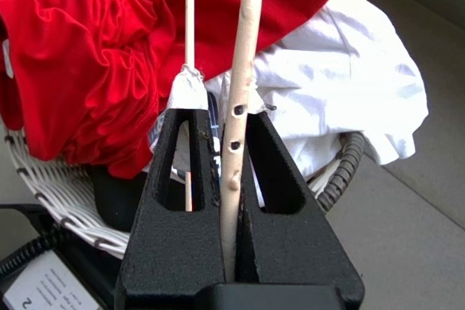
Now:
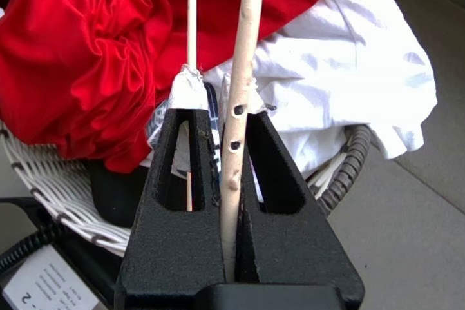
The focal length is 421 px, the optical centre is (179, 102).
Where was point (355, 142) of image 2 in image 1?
[349, 147]
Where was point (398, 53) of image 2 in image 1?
[390, 64]
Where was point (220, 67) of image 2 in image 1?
[221, 76]
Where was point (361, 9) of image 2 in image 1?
[355, 23]
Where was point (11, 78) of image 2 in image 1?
[21, 85]
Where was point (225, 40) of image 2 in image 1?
[225, 51]
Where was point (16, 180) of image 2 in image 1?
[20, 185]
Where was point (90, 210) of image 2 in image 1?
[93, 215]
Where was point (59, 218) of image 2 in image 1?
[63, 222]
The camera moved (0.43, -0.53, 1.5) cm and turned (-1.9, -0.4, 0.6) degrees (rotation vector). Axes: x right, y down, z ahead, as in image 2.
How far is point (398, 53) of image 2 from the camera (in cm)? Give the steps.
Same point in image 1: (390, 64)
Lens distortion: small
With the camera's turn undone = (390, 64) rotated by (1.9, 0.4, -0.6) degrees = (394, 47)
Shift in y = 47 - 53 = -6 px, too small to triangulate
Depth by eye ≈ 29.5 cm
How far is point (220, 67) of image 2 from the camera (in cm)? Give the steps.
Same point in image 1: (221, 76)
Lens distortion: small
With the camera's turn undone = (221, 76) rotated by (1.9, 0.4, -0.6) degrees = (224, 61)
Shift in y = 61 - 67 = -6 px, too small to triangulate
Depth by eye ≈ 34.9 cm
